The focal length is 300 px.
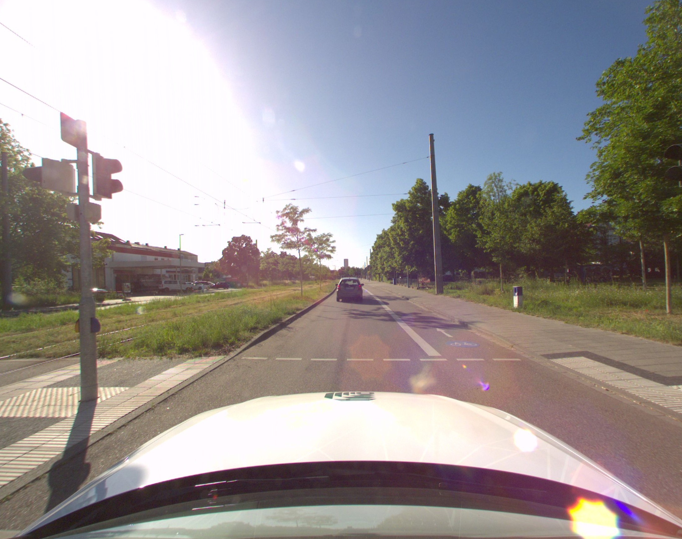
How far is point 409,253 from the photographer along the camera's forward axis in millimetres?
30801

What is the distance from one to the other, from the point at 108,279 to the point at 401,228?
154 feet

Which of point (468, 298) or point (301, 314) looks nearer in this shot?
point (301, 314)

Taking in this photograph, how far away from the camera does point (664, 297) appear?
9.71 metres

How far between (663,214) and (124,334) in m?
15.0

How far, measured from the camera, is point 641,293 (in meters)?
10.8

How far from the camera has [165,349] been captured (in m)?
6.64

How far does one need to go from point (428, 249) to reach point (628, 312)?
20353 millimetres

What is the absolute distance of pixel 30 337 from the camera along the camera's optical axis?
8866 millimetres

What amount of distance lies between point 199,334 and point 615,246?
124ft

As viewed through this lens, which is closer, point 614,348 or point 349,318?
point 614,348

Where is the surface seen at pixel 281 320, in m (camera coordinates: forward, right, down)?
(10.44, -2.03, 1.74)

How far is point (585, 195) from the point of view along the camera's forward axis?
9.57 metres

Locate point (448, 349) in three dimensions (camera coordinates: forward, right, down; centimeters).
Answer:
(646, 230, 170)

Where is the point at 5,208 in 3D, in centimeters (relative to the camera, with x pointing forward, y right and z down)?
(2159, -2335, -414)

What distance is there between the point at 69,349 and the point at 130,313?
30.5ft

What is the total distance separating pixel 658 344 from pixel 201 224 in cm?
2390

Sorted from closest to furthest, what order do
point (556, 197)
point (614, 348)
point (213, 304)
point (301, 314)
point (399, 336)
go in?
point (614, 348) → point (399, 336) → point (301, 314) → point (213, 304) → point (556, 197)

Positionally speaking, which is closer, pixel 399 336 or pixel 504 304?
pixel 399 336

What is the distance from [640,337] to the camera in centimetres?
637

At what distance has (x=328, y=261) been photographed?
104 feet

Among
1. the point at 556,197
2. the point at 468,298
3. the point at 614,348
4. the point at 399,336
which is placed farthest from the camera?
the point at 556,197

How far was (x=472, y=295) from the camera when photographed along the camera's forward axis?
17.2 m
